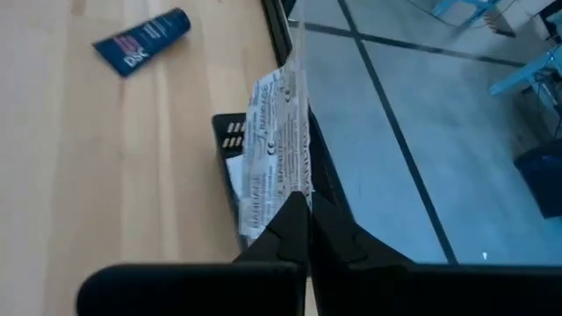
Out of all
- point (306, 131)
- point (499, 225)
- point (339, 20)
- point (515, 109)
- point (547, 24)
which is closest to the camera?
point (306, 131)

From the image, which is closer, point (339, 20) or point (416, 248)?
point (416, 248)

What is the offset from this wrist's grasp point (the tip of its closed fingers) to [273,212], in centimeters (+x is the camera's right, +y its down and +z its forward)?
(-1.3, 0.6, 1.4)

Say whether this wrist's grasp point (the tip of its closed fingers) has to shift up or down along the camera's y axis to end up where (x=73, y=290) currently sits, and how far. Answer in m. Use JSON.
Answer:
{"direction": "down", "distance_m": 0.081}

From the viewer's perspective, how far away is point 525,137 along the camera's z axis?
244.0cm

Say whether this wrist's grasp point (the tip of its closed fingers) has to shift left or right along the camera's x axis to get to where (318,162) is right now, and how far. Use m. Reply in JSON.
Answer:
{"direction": "right", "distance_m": 0.030}

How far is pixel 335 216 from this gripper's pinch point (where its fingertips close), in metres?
0.026

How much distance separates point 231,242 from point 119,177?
117 millimetres

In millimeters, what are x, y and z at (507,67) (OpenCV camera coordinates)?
(2378, -931, 2940)

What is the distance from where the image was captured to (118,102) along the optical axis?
28.3 cm

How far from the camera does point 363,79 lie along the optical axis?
74.56 inches

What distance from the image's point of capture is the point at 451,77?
2.392 meters

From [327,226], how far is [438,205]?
1.839 m

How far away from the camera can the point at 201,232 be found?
0.262m

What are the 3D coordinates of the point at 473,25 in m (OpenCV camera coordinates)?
(2.083, -1.412, 3.029)

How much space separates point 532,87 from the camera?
103.10 inches

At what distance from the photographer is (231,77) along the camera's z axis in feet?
1.158

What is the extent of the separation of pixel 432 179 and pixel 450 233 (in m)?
0.322

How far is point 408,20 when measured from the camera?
2.540 m

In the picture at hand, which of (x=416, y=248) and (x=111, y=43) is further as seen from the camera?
(x=416, y=248)

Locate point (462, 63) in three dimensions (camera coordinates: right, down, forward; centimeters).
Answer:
(166.3, -84.6, 257.3)

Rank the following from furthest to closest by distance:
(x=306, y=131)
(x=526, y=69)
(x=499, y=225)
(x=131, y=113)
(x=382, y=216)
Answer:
(x=526, y=69)
(x=499, y=225)
(x=382, y=216)
(x=131, y=113)
(x=306, y=131)

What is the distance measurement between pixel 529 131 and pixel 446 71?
3.136 feet

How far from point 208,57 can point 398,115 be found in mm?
1754

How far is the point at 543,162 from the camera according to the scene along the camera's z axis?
2064 millimetres

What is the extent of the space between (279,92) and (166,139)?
0.614ft

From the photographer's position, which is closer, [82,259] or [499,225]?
[82,259]
